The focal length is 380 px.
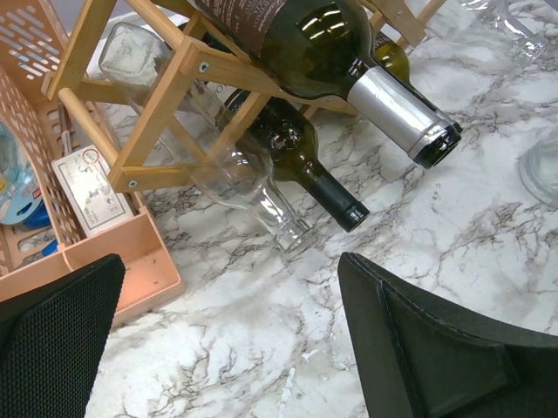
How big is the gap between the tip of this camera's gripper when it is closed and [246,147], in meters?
0.164

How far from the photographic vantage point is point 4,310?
0.084 metres

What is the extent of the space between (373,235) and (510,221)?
6.65 inches

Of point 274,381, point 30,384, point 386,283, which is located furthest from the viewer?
point 274,381

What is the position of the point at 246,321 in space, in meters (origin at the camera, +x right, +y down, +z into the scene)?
(-0.035, 0.119, 0.396)

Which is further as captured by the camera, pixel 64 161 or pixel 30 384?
pixel 64 161

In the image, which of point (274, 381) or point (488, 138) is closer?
point (274, 381)

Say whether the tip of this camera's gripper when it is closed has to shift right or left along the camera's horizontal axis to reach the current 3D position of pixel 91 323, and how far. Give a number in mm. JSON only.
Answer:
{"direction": "left", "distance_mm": 39}

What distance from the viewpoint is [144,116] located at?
0.259 metres

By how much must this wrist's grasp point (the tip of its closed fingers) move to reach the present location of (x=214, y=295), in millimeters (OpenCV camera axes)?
(-51, 74, 257)

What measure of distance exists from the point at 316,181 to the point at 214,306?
0.560 ft

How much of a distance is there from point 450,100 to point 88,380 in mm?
564

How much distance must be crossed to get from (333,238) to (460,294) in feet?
0.493

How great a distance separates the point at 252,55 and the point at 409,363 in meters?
0.235

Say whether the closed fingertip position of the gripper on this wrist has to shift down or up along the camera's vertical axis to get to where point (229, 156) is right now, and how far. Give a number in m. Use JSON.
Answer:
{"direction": "up", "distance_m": 0.061}

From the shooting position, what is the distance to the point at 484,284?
436 millimetres

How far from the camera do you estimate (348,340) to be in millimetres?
398

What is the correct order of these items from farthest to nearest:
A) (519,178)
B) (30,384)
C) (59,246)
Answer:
(519,178)
(59,246)
(30,384)

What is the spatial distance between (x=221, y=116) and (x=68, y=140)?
0.835 ft

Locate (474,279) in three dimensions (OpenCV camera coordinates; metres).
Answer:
(0.218, 0.079, 0.438)

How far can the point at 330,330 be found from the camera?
401 millimetres

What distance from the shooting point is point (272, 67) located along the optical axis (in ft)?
0.853

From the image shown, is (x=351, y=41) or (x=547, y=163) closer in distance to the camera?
(x=351, y=41)

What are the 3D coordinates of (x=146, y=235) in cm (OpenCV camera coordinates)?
(-13.7, 2.7, 37.7)

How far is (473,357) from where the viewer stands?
66mm

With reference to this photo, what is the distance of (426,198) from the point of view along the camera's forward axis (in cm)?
47.6

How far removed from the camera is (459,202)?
18.81 inches
